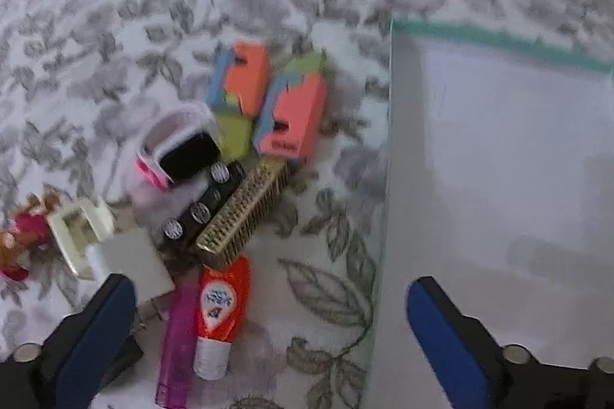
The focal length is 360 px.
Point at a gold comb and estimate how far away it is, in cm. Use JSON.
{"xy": [220, 242], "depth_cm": 18.4}
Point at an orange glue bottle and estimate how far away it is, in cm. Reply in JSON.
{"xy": [224, 290], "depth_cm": 19.3}
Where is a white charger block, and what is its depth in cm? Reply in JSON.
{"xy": [128, 253], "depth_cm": 19.3}
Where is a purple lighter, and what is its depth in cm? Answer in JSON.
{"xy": [174, 384], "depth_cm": 17.9}
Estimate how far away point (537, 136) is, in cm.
21.9
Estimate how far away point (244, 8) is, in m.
0.331
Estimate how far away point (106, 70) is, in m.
0.325
